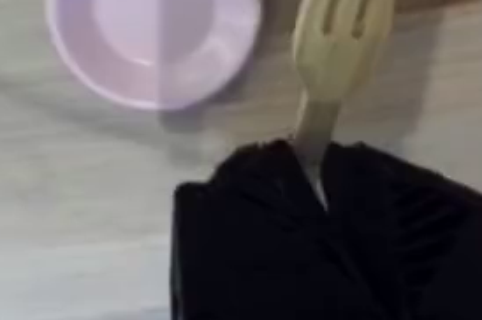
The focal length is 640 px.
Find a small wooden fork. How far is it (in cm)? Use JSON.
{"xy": [343, 21], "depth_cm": 19.0}
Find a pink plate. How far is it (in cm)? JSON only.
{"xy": [153, 6], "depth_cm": 24.2}
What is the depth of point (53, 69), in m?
0.26
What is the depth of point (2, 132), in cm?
27.9
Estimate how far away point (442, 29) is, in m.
0.25
